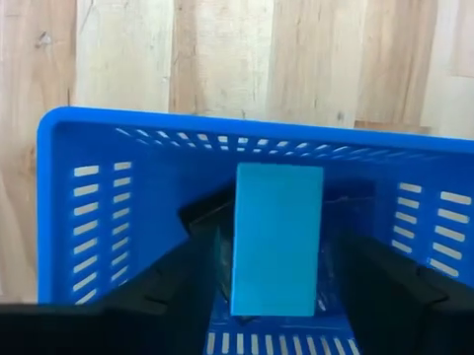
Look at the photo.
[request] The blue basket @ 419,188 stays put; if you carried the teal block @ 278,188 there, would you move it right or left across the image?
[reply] Right.
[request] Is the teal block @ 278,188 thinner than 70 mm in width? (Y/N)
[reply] Y.
